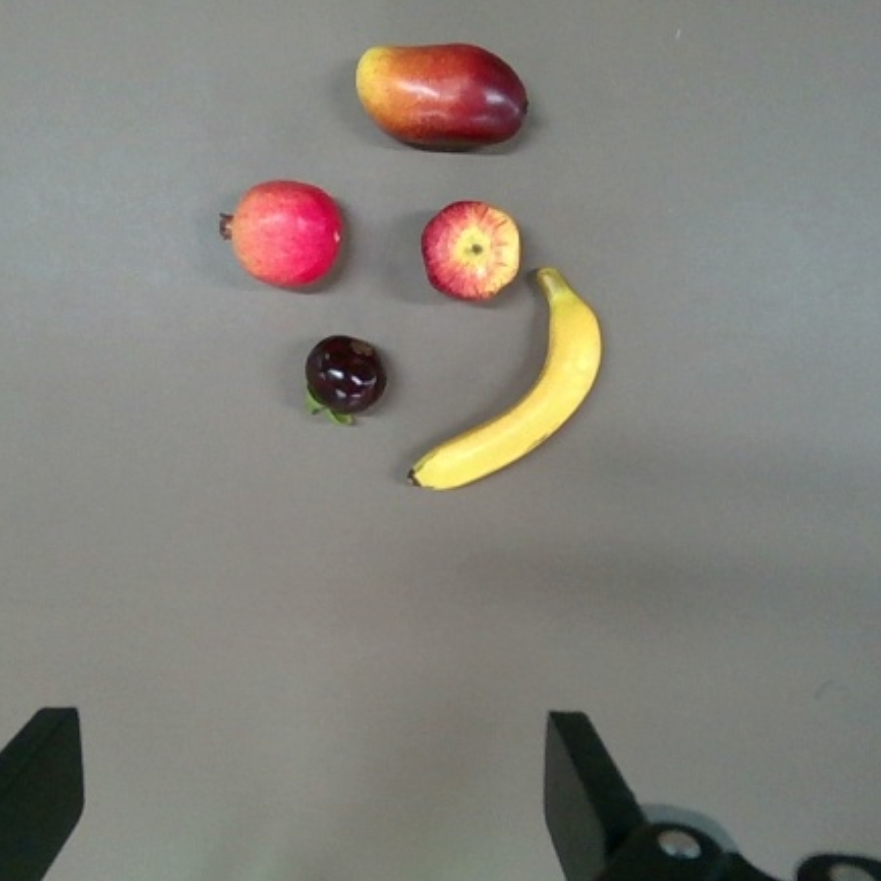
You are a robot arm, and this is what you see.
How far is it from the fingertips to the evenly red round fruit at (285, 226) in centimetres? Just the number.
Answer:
43.8
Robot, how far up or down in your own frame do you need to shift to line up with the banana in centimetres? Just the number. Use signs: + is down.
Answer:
-3.8
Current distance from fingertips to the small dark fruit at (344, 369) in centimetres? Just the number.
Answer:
42.6
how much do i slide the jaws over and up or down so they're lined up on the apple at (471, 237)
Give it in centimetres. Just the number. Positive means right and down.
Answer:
[8.4, -17.7]
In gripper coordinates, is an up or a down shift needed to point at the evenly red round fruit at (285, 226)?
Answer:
up
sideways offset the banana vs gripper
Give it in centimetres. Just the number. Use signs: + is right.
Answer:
11.7
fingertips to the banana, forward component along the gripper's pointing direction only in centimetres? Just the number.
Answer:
42.8
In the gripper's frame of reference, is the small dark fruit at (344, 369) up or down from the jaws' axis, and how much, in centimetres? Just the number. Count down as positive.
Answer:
-8.8
